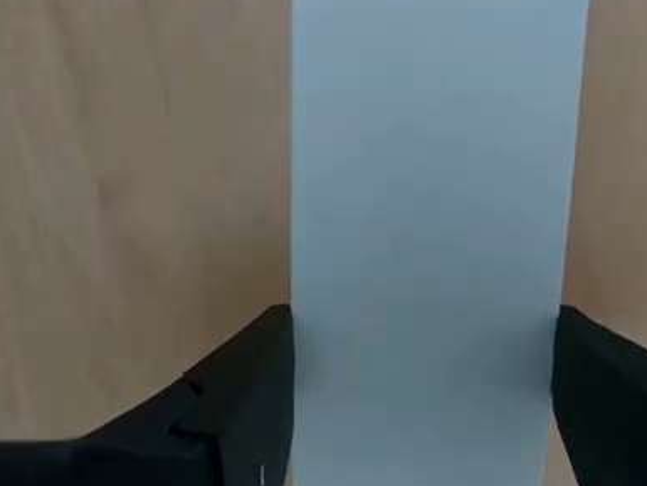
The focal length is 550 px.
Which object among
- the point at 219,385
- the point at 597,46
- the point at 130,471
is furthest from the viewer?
the point at 597,46

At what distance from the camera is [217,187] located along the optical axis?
0.431ft

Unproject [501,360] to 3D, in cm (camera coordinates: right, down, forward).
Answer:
(3.3, 2.2, 10.0)

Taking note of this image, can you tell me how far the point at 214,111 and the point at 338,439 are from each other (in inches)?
3.08

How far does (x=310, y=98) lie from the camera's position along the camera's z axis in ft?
0.331

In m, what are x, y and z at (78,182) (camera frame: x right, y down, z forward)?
(-0.059, -0.015, 0.135)

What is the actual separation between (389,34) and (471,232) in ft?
0.130

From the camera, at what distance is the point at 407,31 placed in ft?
0.322

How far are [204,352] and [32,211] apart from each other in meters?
0.054

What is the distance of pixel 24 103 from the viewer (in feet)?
0.443

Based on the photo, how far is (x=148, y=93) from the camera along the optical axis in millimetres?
131

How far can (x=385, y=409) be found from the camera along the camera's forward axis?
0.103m

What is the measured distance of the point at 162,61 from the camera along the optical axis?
0.427ft

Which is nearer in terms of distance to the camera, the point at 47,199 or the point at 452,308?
the point at 452,308

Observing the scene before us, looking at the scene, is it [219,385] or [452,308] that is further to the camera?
[452,308]

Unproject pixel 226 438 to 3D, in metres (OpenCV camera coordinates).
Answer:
(-0.011, 0.022, 0.064)

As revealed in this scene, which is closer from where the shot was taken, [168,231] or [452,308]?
[452,308]

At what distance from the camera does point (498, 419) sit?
101 mm

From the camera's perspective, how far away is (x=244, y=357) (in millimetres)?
80

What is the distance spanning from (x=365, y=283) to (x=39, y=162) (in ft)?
0.289

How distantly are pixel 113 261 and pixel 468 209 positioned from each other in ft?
0.283

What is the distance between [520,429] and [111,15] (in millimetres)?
128

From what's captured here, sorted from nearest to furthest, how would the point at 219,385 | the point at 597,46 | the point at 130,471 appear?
the point at 130,471, the point at 219,385, the point at 597,46
